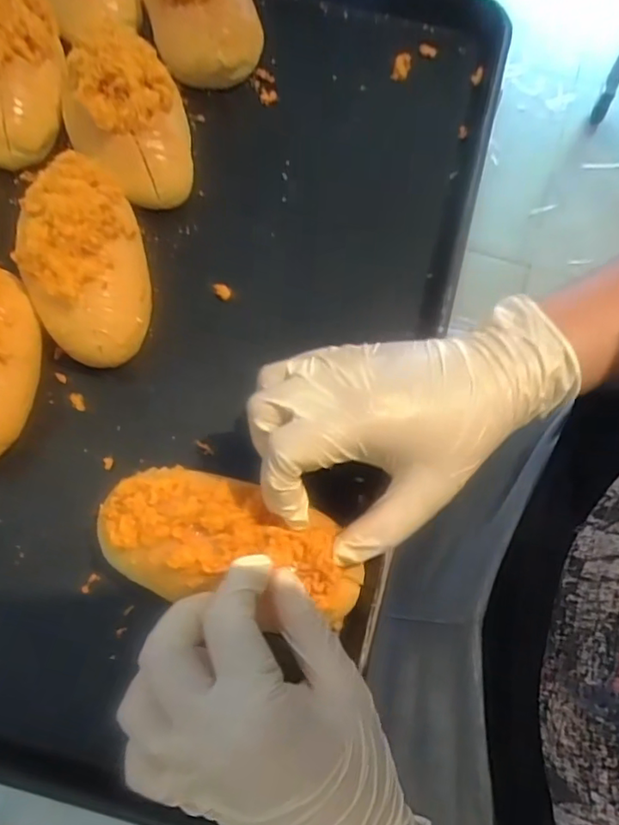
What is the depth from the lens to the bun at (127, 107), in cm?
38.6
